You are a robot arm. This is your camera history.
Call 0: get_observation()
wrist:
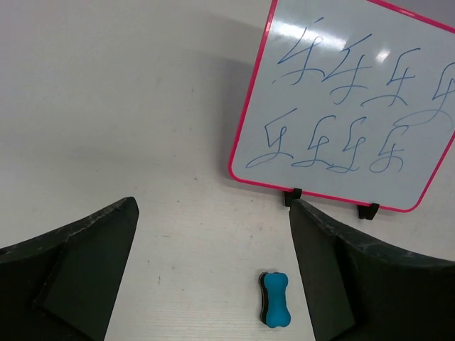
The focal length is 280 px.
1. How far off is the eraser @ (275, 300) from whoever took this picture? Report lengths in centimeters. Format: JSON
{"value_cm": 39.0}
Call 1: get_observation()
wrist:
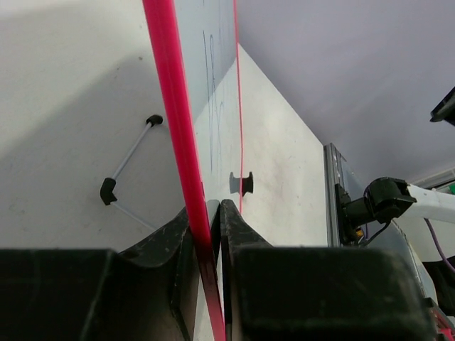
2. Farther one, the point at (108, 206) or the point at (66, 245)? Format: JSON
{"value": "point at (108, 206)"}
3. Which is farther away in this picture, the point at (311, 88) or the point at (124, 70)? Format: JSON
{"value": "point at (311, 88)"}
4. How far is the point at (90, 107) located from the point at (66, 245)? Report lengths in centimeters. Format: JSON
{"value_cm": 15.0}
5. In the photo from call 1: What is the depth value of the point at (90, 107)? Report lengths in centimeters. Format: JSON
{"value_cm": 29.7}
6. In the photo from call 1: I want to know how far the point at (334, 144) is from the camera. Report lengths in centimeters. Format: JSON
{"value_cm": 89.9}
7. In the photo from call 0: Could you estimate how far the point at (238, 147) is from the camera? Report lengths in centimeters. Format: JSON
{"value_cm": 39.5}
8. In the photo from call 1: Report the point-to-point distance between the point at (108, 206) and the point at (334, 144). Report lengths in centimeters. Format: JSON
{"value_cm": 80.2}
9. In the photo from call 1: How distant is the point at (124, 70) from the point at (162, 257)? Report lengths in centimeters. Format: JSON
{"value_cm": 34.9}
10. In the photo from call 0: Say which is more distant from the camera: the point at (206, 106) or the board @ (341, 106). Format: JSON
{"value": "point at (206, 106)"}
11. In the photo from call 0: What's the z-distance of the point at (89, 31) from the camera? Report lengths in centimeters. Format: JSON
{"value_cm": 43.8}
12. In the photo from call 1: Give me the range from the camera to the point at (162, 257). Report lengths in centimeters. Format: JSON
{"value_cm": 7.2}
